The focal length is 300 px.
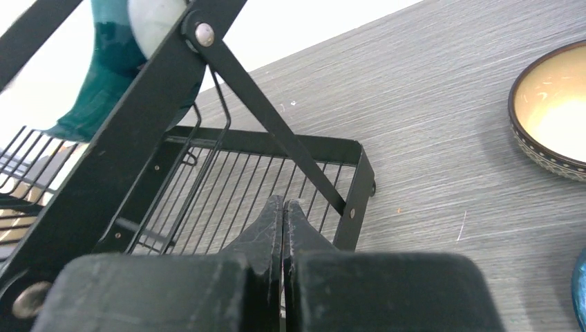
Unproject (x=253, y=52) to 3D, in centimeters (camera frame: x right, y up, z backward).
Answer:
(-5.9, 19.7, -49.9)

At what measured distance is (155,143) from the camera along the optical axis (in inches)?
3.99

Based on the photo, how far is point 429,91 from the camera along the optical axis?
0.331 metres

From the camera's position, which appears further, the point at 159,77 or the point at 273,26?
the point at 273,26

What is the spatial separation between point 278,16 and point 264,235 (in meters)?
0.438

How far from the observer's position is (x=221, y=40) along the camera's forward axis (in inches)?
4.38

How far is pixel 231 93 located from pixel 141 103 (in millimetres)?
417

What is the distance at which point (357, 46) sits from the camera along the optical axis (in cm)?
41.4

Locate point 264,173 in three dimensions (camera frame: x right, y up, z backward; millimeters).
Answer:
(-32, -5, -381)

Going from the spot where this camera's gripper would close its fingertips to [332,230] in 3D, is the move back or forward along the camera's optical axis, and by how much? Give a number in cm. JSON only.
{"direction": "forward", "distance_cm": 15.5}

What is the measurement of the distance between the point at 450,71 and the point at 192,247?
1.211 feet

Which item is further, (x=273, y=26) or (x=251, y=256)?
(x=273, y=26)

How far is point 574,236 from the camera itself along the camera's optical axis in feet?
0.717

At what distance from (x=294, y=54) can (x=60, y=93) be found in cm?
40.2

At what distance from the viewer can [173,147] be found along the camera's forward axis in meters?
0.416

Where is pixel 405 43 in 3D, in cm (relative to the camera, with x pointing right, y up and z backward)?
(14.8, 16.2, -38.0)

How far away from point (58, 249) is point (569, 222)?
0.310 m

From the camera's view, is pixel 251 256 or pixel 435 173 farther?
pixel 435 173

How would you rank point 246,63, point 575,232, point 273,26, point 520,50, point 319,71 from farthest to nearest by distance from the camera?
point 246,63 > point 273,26 > point 319,71 > point 520,50 > point 575,232

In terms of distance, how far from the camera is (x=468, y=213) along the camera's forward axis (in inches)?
10.08

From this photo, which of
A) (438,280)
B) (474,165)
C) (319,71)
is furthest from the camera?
(319,71)

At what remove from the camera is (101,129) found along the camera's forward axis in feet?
0.290

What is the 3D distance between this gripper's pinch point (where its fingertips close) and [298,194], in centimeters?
19.4

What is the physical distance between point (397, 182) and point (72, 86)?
10.63 inches

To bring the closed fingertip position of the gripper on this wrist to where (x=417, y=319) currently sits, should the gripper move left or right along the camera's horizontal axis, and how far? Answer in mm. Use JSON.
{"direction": "right", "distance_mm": 16}

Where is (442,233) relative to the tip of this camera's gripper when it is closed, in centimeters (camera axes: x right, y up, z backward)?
(13.6, -3.7, -10.9)

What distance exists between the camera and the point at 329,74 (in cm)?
41.4
